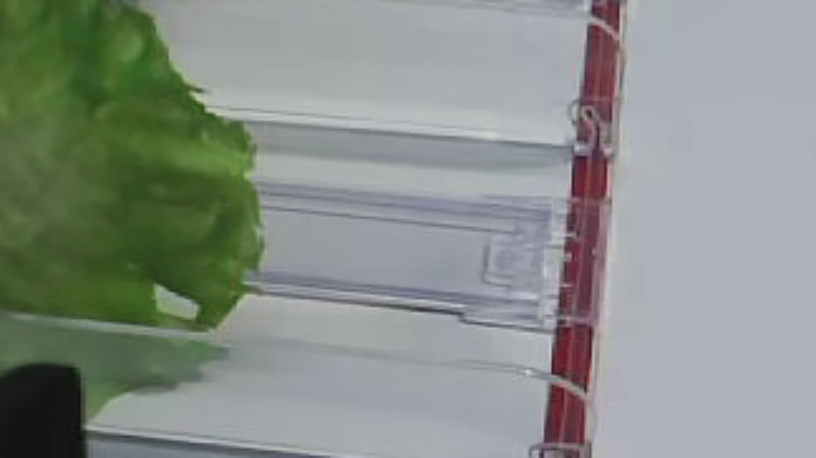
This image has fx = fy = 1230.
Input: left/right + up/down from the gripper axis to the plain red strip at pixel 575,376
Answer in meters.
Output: right 0.017; down 0.104
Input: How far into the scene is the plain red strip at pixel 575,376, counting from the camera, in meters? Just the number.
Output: 0.334
